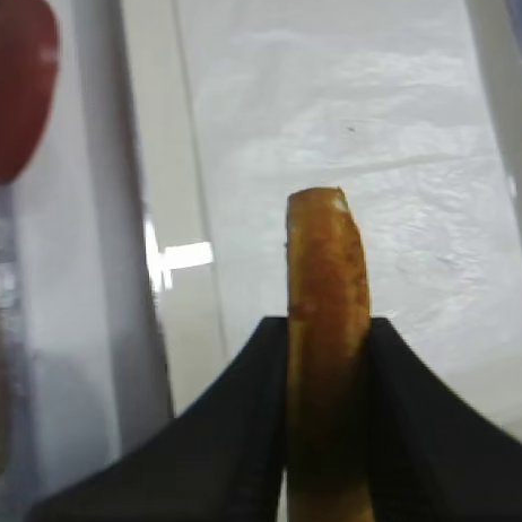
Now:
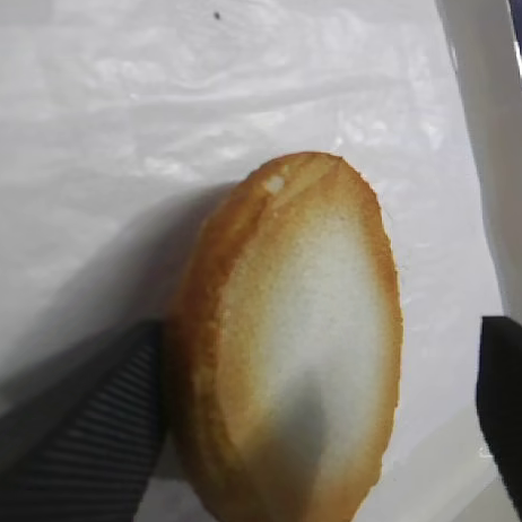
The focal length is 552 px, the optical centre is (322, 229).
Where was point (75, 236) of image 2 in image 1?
[280, 224]
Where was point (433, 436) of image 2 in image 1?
[473, 370]
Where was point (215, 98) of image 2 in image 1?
[346, 166]
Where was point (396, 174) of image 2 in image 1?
[452, 209]
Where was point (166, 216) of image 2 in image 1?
hidden
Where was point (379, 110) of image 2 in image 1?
[442, 173]
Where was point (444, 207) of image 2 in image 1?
[488, 232]
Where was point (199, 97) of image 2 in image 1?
[338, 166]
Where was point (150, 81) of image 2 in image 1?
[316, 159]
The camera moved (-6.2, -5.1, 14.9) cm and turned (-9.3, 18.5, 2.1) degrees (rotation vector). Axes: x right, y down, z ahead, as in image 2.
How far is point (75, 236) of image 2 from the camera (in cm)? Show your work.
In image 1: (280, 224)
Lens distortion: small
Without the rotation = (280, 224) rotated by (9.3, -18.5, -2.1) degrees = (85, 134)
Disparity in y = 134 - 236 = -102 px
Pixels from centre = 134 - 229 = -95 px
Depth = (focal length * move down - pixels from centre * move ahead) / disparity = (552 * (-5.1) - (-95) * 14.9) / (-102) = (-2815.2 - (-1415.5)) / (-102) = -1399.7 / (-102) = 13.7 cm
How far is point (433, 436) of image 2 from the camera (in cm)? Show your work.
In image 1: (473, 370)
Lens distortion: small
Without the rotation = (473, 370) rotated by (9.3, -18.5, -2.1) degrees = (292, 272)
Disparity in y = 272 - 436 = -164 px
Pixels from centre = 272 - 229 = 43 px
Depth = (focal length * move down - pixels from centre * move ahead) / disparity = (552 * (-5.1) - 43 * 14.9) / (-164) = (-2815.2 - 640.7) / (-164) = -3455.9 / (-164) = 21.1 cm
